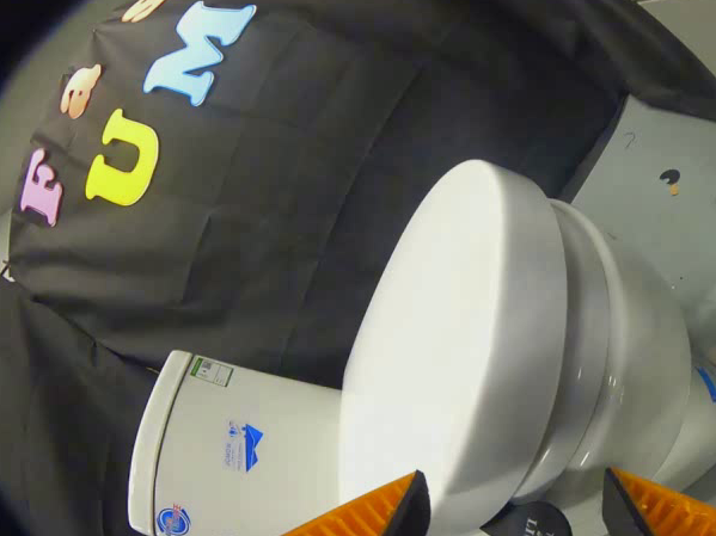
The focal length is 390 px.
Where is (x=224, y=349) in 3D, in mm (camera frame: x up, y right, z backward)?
(-270, -453, -1204)

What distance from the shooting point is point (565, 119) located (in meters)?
0.924

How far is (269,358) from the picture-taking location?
121.4 cm

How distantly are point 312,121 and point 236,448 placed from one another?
0.886 metres

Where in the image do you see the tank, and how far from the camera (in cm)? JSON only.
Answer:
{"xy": [222, 443], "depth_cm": 46.4}

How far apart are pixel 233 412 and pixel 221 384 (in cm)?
5.5

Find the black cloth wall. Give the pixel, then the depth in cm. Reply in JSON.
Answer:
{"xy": [317, 145], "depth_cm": 102.2}

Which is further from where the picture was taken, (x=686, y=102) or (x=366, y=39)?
(x=366, y=39)

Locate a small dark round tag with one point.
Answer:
(534, 535)

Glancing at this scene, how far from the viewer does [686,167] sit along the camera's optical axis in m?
0.562

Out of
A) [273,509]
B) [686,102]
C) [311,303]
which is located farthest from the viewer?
[311,303]

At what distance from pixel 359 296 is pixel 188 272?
1.853ft

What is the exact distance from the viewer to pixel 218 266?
115.8 centimetres

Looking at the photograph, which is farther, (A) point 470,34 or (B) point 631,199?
(A) point 470,34

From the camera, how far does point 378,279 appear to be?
3.701 ft

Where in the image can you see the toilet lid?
[447, 349]

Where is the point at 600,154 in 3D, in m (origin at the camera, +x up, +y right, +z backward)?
(0.384, 0.619, -0.883)

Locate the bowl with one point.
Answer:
(628, 359)

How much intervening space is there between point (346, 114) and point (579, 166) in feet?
2.214

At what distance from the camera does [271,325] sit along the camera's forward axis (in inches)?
46.83

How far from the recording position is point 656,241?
57.0cm

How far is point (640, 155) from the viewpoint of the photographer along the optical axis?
720 millimetres
